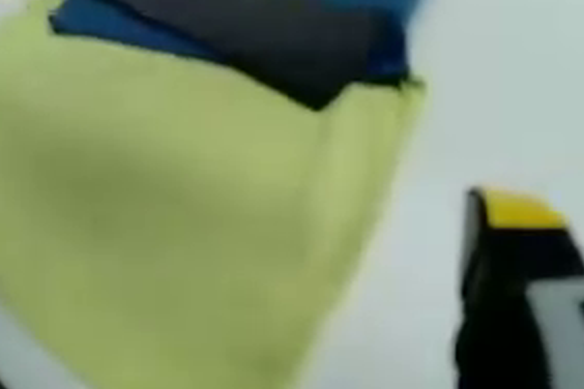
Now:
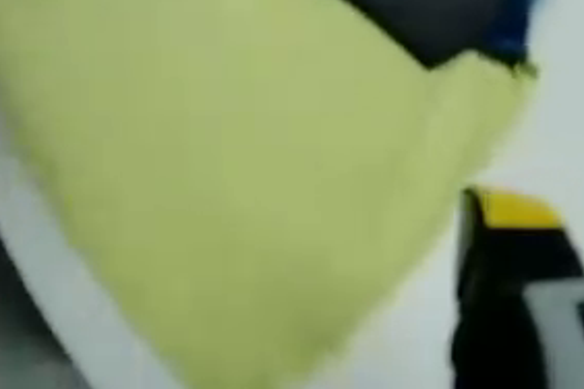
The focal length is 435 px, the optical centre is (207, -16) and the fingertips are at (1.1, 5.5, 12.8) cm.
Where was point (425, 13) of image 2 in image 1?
[305, 60]
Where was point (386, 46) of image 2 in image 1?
[273, 99]
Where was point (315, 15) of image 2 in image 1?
[202, 86]
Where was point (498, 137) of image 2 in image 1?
[393, 157]
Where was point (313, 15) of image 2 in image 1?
[200, 86]
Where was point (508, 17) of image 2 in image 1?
[385, 43]
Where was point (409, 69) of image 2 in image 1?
[298, 115]
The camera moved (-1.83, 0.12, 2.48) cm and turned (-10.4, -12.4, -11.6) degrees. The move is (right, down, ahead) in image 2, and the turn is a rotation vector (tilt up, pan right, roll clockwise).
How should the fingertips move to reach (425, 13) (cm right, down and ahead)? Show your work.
In image 1: (305, 60)
Lens distortion: too large to triangulate
Depth by eye ≈ 25.3 cm
Right of the camera ≈ 13.9 cm
Down from the camera ≈ 1.9 cm
Offset = (right, down, depth) − fingertips = (13.9, 1.9, 25.3) − (1.1, 5.5, 12.8) = (12.8, -3.6, 12.5) cm
Would closing now pinch that exact spot? no
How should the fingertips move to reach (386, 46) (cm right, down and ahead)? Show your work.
In image 1: (273, 99)
Lens distortion: too large to triangulate
Depth by eye ≈ 24.4 cm
Right of the camera ≈ 10.7 cm
Down from the camera ≈ 3.8 cm
Offset = (right, down, depth) − fingertips = (10.7, 3.8, 24.4) − (1.1, 5.5, 12.8) = (9.6, -1.7, 11.6) cm
Would closing now pinch that exact spot? no
